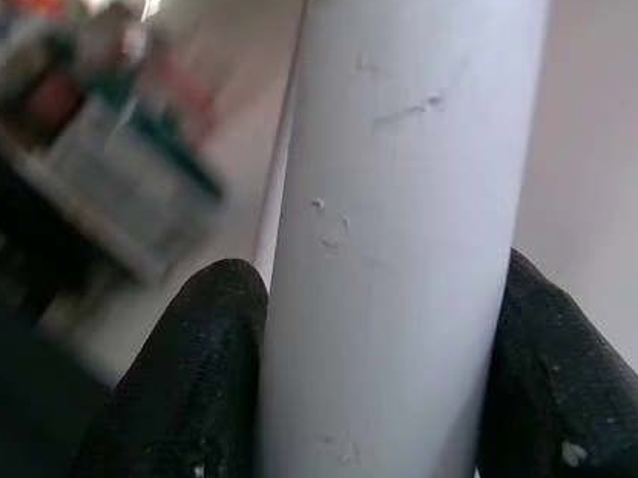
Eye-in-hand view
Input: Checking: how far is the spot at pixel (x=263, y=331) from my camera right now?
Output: About 7.8 cm.
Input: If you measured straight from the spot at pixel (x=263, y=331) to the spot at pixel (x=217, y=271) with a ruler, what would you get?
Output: About 1.2 cm.
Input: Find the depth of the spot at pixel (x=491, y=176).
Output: About 6.6 cm.
